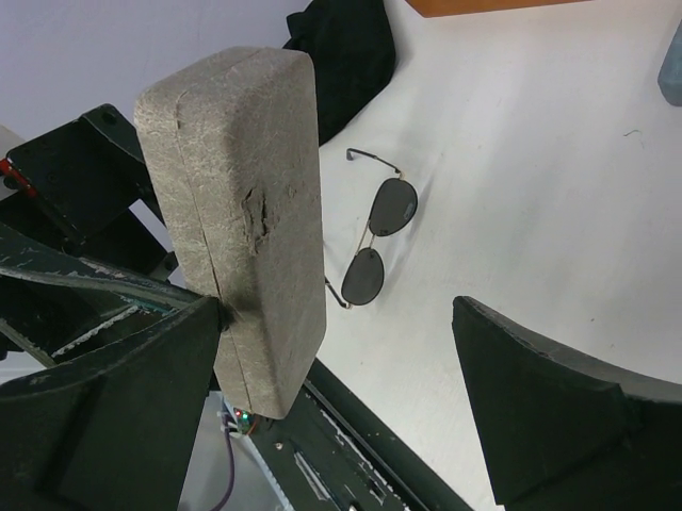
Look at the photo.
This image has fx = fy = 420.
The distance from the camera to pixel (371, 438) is 41.8 cm.
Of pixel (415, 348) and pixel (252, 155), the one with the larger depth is pixel (415, 348).
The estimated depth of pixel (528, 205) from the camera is 34.2 cm.
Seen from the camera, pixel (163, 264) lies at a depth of 24.2 cm.
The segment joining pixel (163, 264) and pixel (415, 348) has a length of 24.8 cm.
